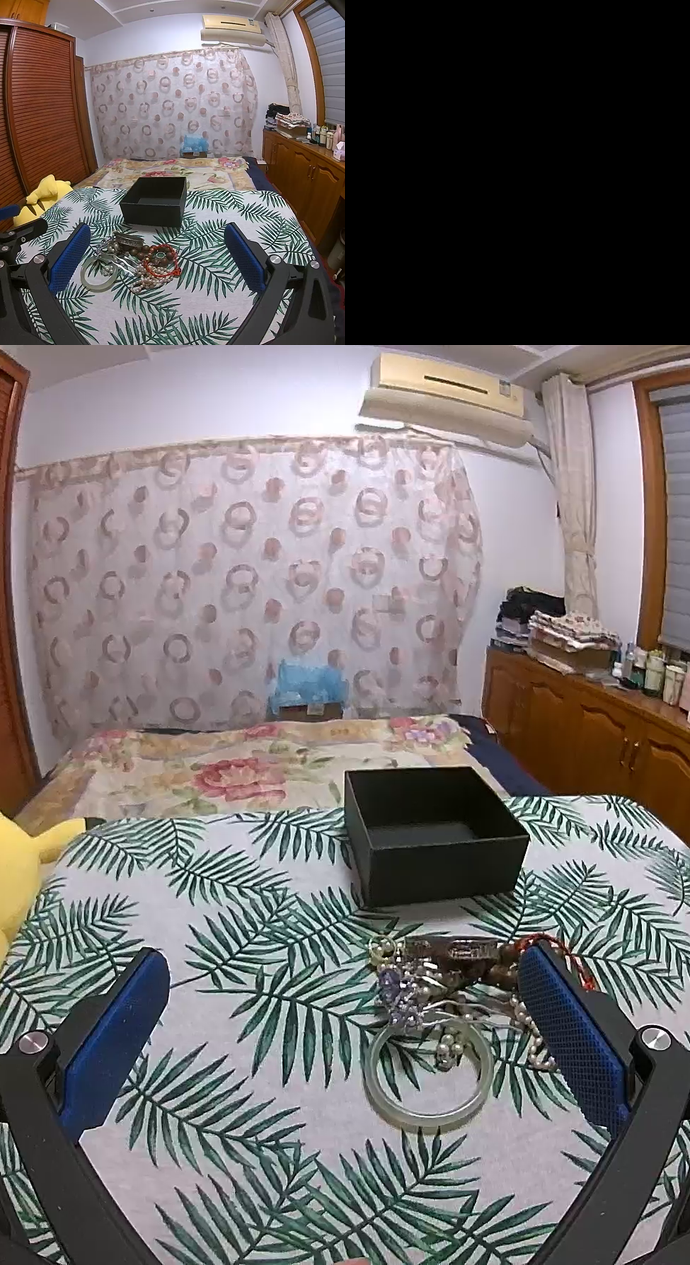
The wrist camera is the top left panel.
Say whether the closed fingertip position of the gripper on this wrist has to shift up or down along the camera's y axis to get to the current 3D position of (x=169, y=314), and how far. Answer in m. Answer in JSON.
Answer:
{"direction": "down", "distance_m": 0.146}

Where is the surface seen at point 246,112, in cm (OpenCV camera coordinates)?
(98.9, -79.2, 191.1)

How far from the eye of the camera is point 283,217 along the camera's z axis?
30.6 cm

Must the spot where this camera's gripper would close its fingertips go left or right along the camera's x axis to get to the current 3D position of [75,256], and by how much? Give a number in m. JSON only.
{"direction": "left", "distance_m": 0.049}

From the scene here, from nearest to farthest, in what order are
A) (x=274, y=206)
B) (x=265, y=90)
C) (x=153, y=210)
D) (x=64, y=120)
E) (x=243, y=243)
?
(x=243, y=243)
(x=153, y=210)
(x=274, y=206)
(x=64, y=120)
(x=265, y=90)

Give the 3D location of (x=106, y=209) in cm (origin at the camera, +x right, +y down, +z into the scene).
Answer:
(-17.4, 9.7, 40.2)

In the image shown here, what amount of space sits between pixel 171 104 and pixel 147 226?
1.989 m

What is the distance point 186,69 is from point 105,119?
135.2 centimetres

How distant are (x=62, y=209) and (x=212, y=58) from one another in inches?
88.95

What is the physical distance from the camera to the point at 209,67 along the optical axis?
5.856ft

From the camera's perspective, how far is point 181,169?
1.389 m

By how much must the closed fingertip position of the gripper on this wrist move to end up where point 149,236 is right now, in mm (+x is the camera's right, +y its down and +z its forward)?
(-34, 85, 180)

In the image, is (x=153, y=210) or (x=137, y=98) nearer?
(x=153, y=210)

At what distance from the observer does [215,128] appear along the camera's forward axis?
208.3 cm

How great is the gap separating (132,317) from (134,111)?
7.440 ft

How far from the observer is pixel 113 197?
45.7cm

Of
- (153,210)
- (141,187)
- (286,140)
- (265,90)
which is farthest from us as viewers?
(265,90)

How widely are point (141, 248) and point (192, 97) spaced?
6.822 feet

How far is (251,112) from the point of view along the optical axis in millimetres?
1904

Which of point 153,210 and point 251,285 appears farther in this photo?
point 153,210

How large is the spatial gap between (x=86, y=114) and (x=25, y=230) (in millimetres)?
2472

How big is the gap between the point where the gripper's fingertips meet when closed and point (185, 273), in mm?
154

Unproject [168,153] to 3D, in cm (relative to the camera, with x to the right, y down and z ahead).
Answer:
(-5.2, -26.6, 228.8)

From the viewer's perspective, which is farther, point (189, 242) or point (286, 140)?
point (286, 140)

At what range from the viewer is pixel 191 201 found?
0.410 m

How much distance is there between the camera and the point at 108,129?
7.356 feet

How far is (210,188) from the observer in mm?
1046
